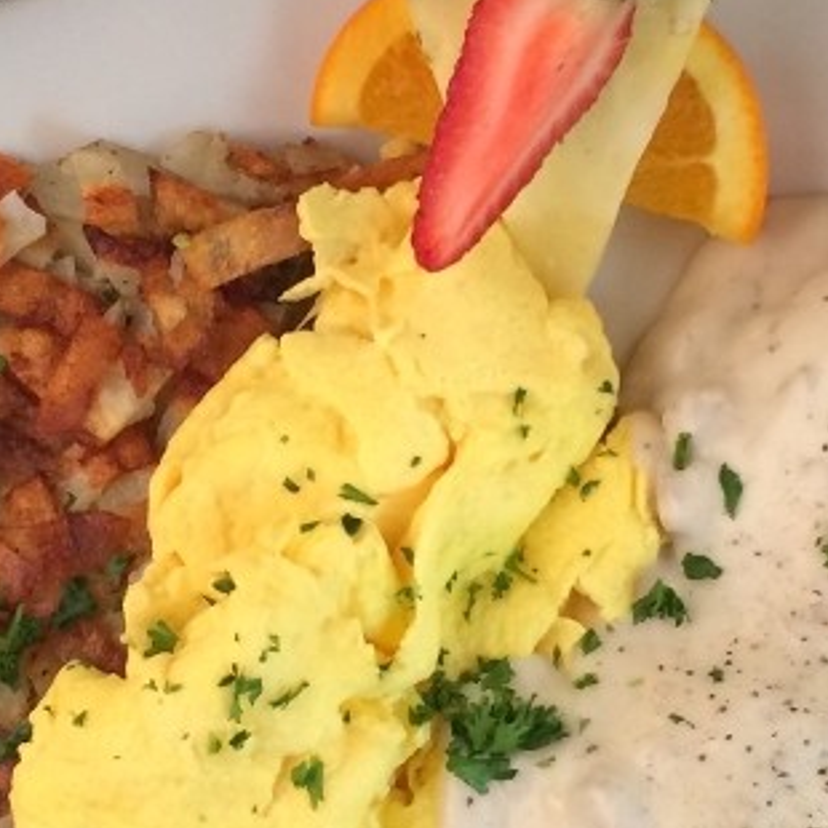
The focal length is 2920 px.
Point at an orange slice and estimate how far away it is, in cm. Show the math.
Position in the image: (669, 169)
Edge pixels: (321, 62), (765, 164)
Apparent size = sqrt((765 - 321)^2 + (164 - 62)^2) = 456 px
True size ≈ 7.4 cm
Depth = focal length * true size / apparent size = 2920 * 7.4 / 456 = 47.4 cm
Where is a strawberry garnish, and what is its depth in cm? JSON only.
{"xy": [546, 44], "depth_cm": 43.7}
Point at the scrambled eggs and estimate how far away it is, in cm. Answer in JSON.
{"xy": [324, 669], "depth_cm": 45.8}
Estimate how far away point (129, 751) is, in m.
0.457
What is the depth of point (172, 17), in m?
0.484
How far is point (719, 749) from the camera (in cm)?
46.5
